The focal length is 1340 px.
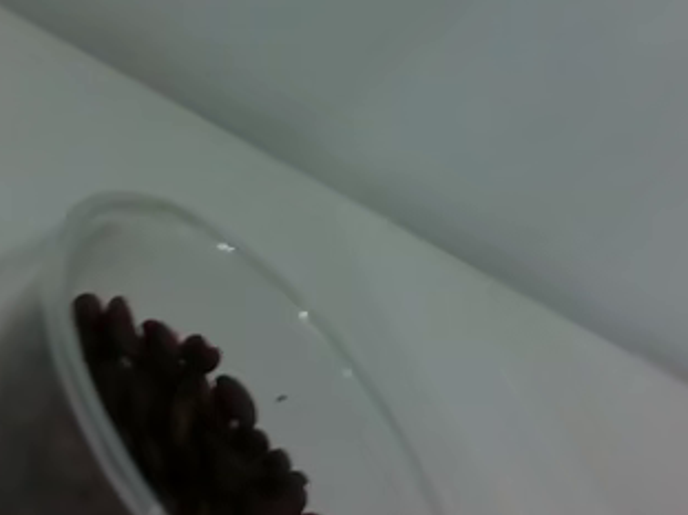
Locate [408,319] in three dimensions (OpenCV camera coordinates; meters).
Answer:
(0.024, 0.024, 0.524)

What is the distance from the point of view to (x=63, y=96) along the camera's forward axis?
406 mm

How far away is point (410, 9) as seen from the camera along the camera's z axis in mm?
493

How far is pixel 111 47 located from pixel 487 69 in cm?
15.9

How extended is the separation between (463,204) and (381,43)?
0.400ft

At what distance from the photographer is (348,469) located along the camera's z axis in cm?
39.9

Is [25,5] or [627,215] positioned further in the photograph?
[627,215]

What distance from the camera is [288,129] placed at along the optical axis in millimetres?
521

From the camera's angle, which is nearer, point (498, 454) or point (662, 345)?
point (498, 454)

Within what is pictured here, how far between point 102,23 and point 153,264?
10.6 centimetres

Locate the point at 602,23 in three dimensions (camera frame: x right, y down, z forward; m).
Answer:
(0.100, -0.092, 0.540)

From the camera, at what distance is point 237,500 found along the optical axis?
0.208 meters

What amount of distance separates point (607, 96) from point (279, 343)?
22.7cm

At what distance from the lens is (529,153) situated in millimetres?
591

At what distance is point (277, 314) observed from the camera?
429 millimetres

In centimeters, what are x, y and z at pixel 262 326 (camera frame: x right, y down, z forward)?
(-2.5, 2.1, 41.4)

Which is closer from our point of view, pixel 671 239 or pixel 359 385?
pixel 359 385

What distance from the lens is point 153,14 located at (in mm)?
448

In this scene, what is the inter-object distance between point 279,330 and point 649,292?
34.6 cm

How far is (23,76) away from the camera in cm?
39.3
